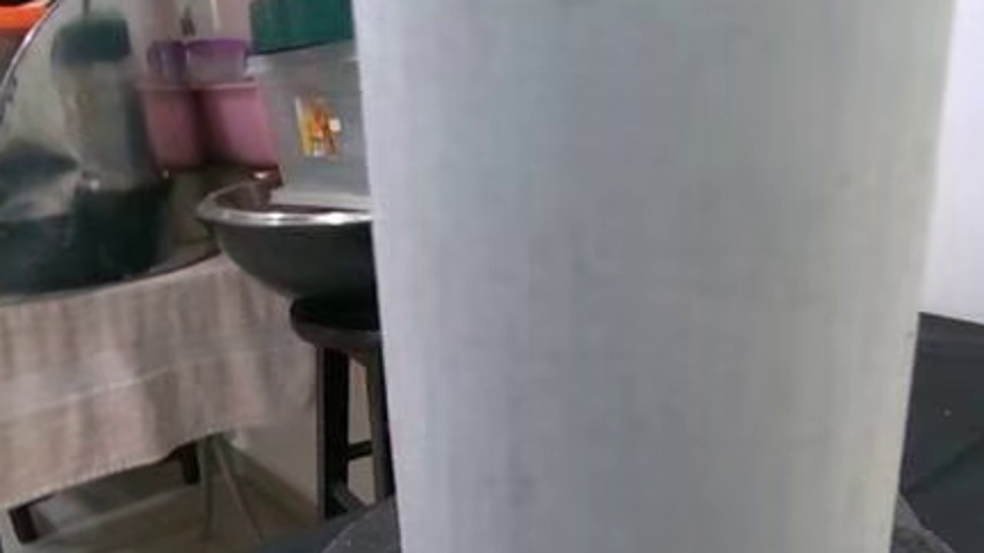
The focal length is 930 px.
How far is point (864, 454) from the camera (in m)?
0.056
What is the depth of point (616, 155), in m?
0.049
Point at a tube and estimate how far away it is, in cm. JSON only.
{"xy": [648, 328], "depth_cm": 5.1}
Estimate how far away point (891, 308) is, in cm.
5.5
